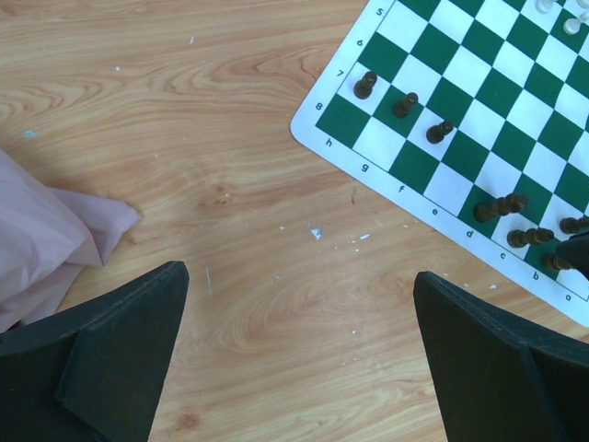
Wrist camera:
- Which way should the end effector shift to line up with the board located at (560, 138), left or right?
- Right
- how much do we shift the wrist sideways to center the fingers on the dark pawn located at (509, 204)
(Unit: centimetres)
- Right 16.4cm
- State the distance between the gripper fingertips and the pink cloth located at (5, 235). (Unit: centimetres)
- 15.9cm
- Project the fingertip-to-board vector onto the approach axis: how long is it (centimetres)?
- 23.3cm
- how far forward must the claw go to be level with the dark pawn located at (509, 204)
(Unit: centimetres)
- 13.5cm
